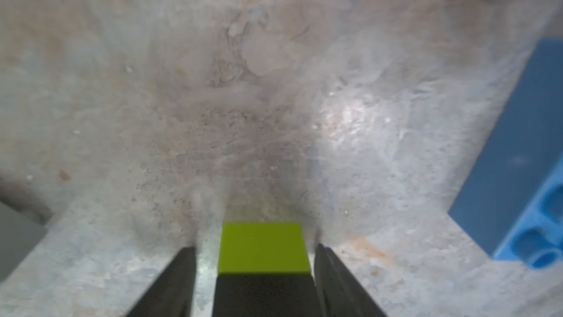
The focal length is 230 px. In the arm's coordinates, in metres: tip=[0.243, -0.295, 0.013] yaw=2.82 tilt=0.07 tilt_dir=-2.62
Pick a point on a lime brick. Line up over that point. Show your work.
Lime brick: pixel (263, 248)
Spot straight below the gripper: (256, 256)
Gap right in the picture ≈ 0.002 m
Gap up in the picture ≈ 0.017 m
Picture right, in the arm's axes = (cos(yaw), sin(yaw)) = (cos(2.82), sin(2.82)) = (-0.949, 0.316)
Picture up, in the arm's axes = (-sin(yaw), cos(yaw)) = (-0.316, -0.949)
Move = gap right × picture right + gap up × picture up = 0.002 × (-0.949, 0.316) + 0.017 × (-0.316, -0.949) = (-0.007, -0.016) m
Goal = tip + move = (0.243, -0.295) + (-0.007, -0.016) = (0.236, -0.311) m
Distance to move = √((-0.007)² + (-0.016)²) = 0.017 m
Lined up before moving (within 0.02 m)? 0.017 < 0.02, so yes
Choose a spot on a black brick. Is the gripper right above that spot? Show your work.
Black brick: pixel (264, 296)
Spot straight below the gripper: (256, 256)
Gap right in the picture ≈ 0.002 m
Gap up in the picture ≈ 0.017 m, after correcting for the viewing angle (in raw pixels, the point is below the landing spot)
Picture right, in the arm's axes = (cos(yaw), sin(yaw)) = (cos(2.82), sin(2.82)) = (-0.949, 0.316)
Picture up, in the arm's axes = (-sin(yaw), cos(yaw)) = (-0.316, -0.949)
Move = gap right × picture right + gap up × picture up = 0.002 × (-0.949, 0.316) + 0.017 × (-0.316, -0.949) = (-0.007, -0.016) m
Goal = tip + move = (0.243, -0.295) + (-0.007, -0.016) = (0.236, -0.311) m
Distance to move = √((-0.007)² + (-0.016)²) = 0.017 m
Lined up (within 0.02 m)? 0.017 < 0.02, so yes
